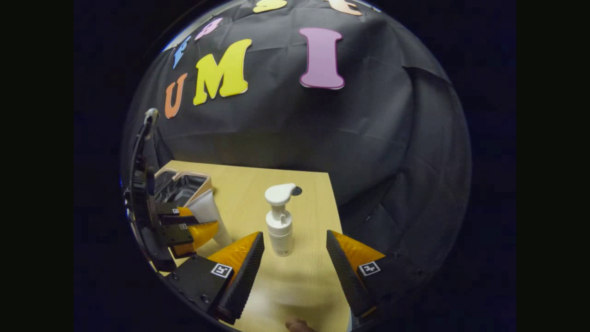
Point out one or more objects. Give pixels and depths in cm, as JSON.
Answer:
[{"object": "pump bottle", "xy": [279, 226], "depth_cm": 24.0}]

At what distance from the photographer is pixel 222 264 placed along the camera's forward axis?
0.077 m

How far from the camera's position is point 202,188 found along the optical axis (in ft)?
1.481

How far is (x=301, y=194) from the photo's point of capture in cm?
54.5

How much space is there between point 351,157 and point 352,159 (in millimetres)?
17

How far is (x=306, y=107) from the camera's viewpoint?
1.767 feet

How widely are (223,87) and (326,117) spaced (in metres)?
0.478

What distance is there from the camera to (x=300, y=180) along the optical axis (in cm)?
62.0

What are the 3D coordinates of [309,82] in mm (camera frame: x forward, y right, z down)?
(466, 58, -423)

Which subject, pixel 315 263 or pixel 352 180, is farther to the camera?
pixel 352 180

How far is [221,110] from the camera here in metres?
0.574

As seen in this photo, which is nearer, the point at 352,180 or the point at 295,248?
the point at 295,248

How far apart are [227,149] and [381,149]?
0.750 metres

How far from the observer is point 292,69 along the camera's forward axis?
44.1 centimetres

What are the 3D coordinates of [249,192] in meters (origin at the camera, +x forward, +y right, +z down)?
(0.556, -0.170, 0.051)

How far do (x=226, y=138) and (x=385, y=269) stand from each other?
0.763 m

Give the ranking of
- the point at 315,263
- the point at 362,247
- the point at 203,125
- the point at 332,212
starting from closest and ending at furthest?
the point at 362,247
the point at 315,263
the point at 332,212
the point at 203,125

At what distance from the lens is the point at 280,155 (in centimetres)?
67.9
